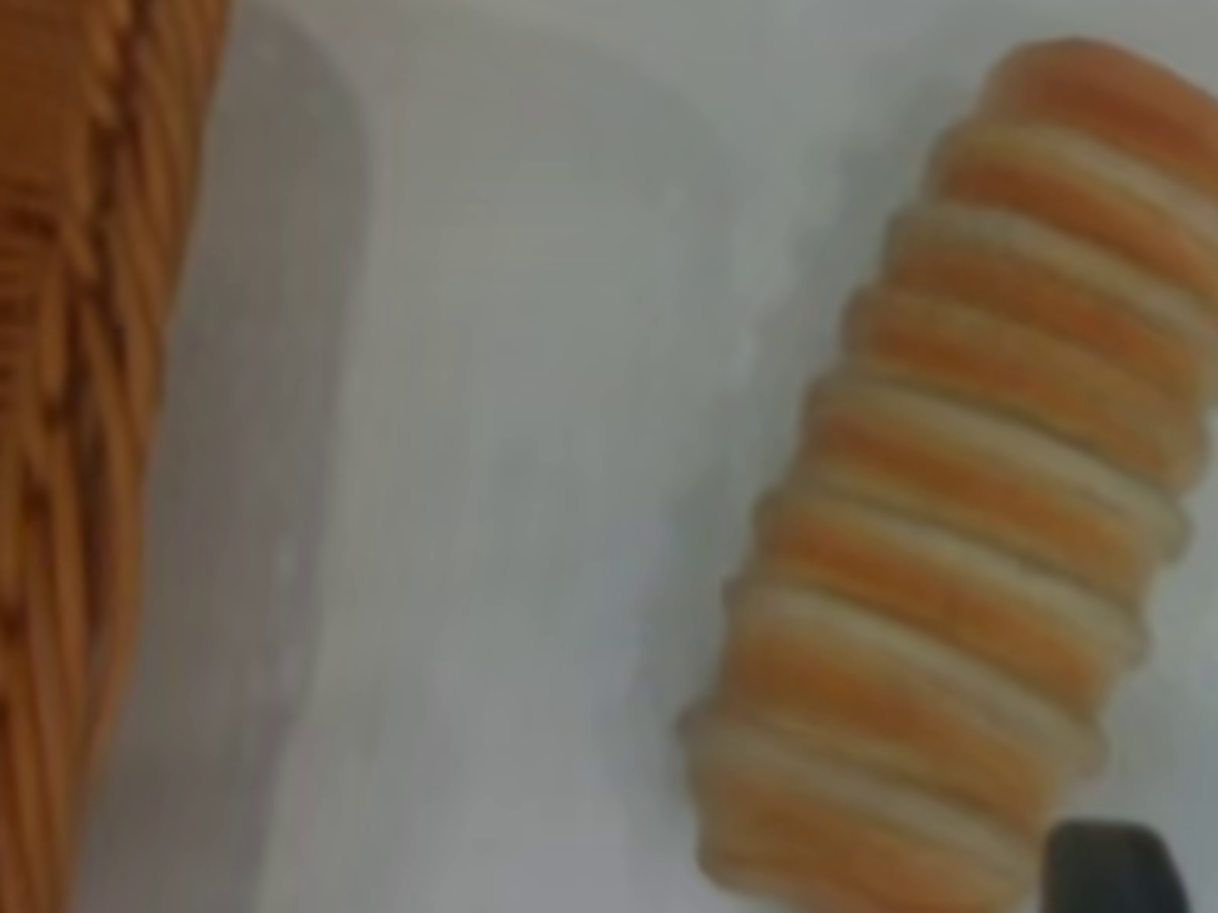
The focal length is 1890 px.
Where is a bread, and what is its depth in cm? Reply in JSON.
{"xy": [967, 529], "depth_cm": 27.7}
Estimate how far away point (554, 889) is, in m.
0.30
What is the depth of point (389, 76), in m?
0.33
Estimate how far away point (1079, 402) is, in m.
0.28
